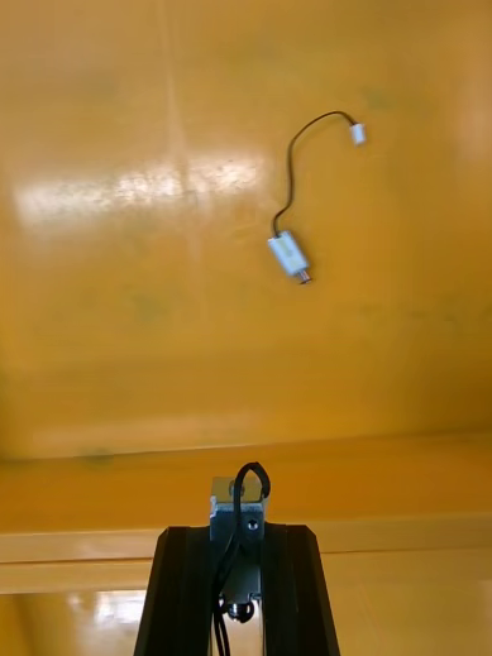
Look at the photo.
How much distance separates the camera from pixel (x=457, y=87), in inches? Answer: About 8.7in from the camera.
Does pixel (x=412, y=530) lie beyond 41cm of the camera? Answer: No.
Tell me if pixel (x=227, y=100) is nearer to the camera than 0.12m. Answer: No.
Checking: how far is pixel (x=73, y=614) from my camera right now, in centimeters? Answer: Depth: 31.5cm.
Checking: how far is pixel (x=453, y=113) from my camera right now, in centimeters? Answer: Pixel (x=453, y=113) sits about 22.4cm away.
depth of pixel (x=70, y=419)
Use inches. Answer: Roughly 11.2in from the viewpoint.
